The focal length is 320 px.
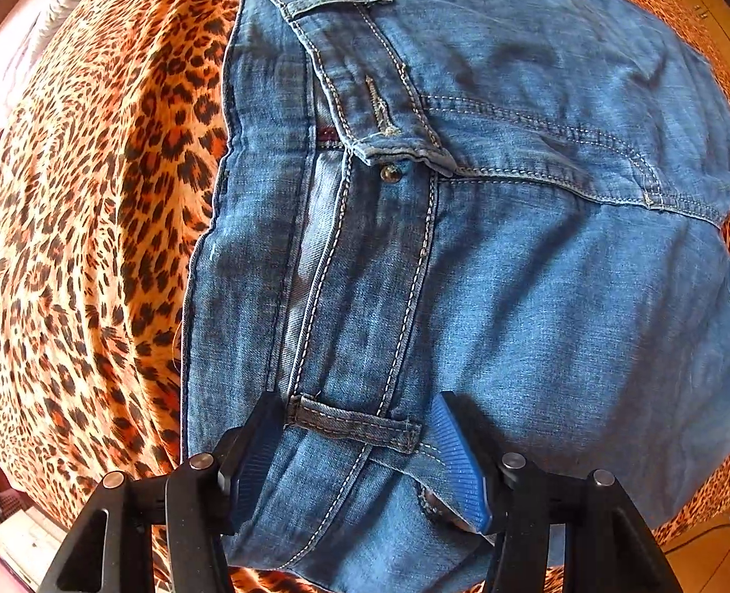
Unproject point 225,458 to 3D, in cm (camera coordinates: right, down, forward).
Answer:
(-3.8, 4.3, 7.3)

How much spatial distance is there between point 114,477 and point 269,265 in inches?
3.82

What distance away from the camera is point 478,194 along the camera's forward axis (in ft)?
0.40

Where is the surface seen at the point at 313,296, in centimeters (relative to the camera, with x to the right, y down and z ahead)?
(-2.0, 0.0, 12.4)

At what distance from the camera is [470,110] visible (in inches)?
5.02

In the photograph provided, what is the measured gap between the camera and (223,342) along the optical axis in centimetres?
12.4

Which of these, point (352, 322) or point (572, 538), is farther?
point (352, 322)

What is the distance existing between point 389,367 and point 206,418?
0.273 feet

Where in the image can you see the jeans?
(485,251)

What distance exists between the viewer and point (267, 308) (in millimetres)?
126

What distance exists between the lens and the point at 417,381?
12.1cm

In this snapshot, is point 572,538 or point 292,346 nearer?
point 572,538

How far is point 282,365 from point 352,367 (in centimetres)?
2.8

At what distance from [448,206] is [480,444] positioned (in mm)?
90

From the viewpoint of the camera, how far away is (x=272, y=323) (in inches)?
4.93

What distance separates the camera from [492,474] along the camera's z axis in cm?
7.0

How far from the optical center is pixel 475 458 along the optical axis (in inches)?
3.02

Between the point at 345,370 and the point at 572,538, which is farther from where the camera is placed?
the point at 345,370
